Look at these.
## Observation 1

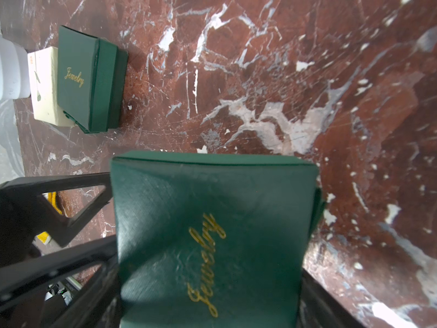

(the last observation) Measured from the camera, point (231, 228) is 76 mm away.
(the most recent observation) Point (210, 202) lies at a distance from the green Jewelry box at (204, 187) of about 6 mm.
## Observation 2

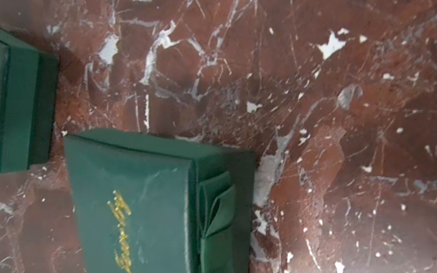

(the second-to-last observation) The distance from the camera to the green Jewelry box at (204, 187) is 74 mm.
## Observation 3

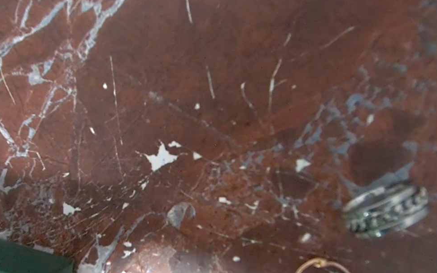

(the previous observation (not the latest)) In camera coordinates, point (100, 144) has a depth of 174 mm.
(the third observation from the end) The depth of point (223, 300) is 80 mm.
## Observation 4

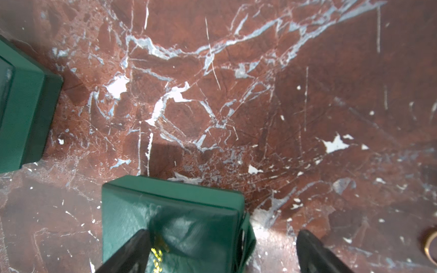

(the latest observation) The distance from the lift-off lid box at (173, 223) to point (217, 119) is 65 mm.
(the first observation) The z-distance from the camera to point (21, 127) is 415 mm.
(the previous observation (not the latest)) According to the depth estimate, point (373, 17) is 120 mm from the camera.
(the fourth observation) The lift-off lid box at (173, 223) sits 93 mm from the camera.
